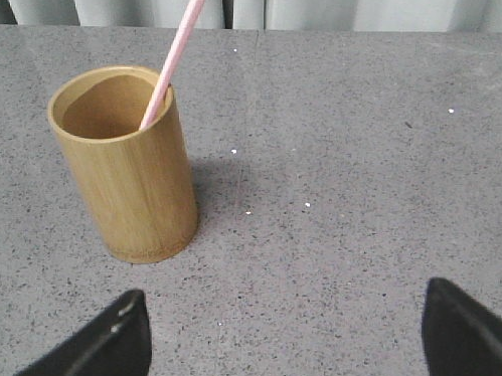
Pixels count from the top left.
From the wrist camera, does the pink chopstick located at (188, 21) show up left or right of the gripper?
left
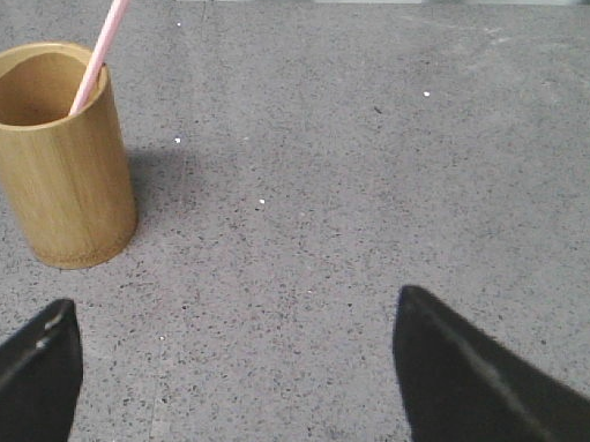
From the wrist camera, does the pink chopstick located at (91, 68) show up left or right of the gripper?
left
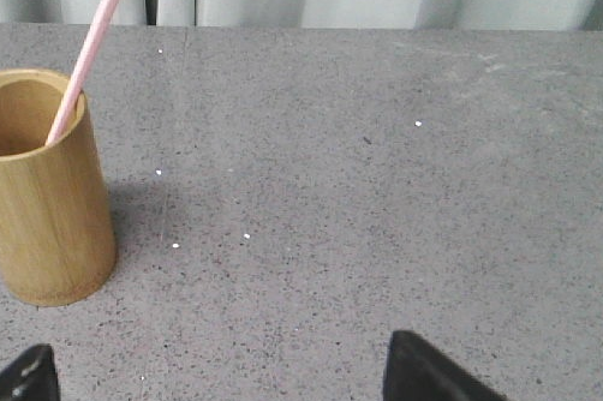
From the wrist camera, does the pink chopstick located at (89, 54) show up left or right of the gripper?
left
